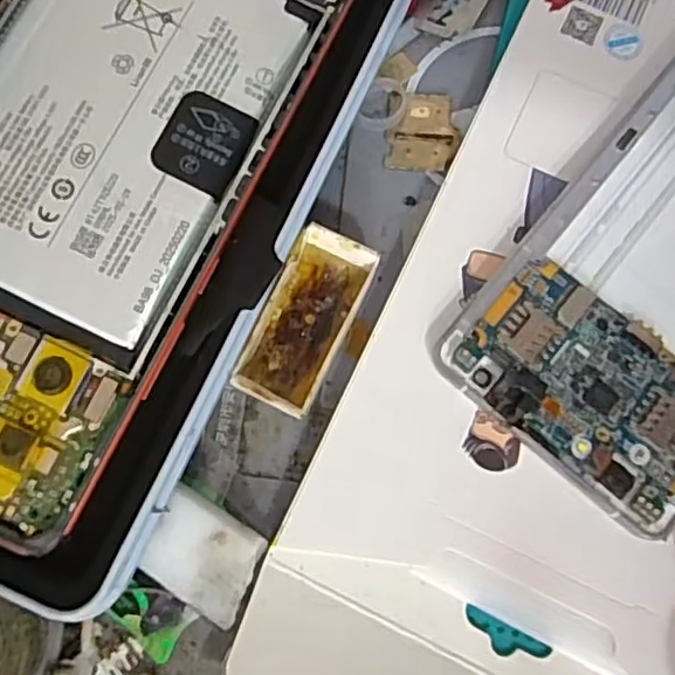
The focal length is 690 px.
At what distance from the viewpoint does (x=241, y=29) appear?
0.541 feet

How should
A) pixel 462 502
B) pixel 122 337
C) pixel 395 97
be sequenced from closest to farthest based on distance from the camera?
1. pixel 122 337
2. pixel 462 502
3. pixel 395 97

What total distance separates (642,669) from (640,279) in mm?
95

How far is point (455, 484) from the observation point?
0.584ft

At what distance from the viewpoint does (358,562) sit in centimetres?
17.5

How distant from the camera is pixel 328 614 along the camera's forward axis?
6.75 inches

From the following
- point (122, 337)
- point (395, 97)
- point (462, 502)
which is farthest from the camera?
point (395, 97)

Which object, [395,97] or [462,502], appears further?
[395,97]

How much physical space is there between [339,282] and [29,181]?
0.265 ft

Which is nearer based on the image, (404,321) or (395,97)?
(404,321)

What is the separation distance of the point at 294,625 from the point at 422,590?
0.106 ft

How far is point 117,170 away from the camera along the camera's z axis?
15.7cm

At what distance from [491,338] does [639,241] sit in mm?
50

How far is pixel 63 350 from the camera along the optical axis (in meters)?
0.152

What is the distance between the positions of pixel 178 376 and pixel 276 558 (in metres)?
0.052

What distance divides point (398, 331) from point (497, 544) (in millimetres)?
58

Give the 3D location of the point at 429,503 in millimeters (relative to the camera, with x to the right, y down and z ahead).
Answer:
(23, 41, 177)

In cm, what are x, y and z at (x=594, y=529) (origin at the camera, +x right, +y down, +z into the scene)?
(6.4, 4.7, 17.8)

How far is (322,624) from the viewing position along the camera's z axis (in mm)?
170

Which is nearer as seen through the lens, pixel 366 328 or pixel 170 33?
pixel 170 33

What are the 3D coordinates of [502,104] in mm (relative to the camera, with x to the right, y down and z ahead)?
(48, -68, 197)

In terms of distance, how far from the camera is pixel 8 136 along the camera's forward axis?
0.155 metres

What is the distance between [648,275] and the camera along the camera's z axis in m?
0.185
